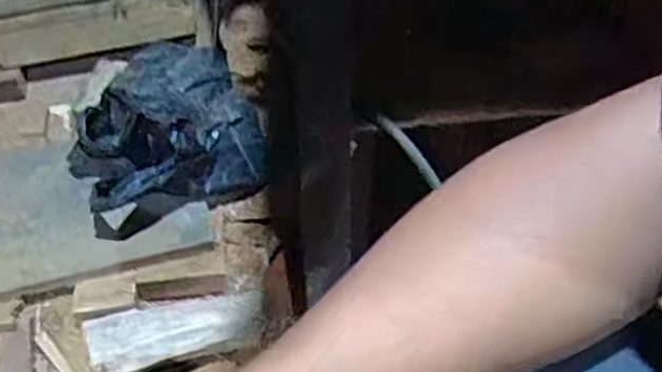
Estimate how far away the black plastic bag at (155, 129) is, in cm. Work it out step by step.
Edge pixels: (67, 168), (255, 105)
Real span ~ 25.9 cm
Apparent span = sqrt((255 - 67)**2 + (168 - 105)**2) = 198 px
Focal length ~ 670 px
Distance from the camera = focal length * real span / apparent span = 670 * 25.9 / 198 = 87.6 cm
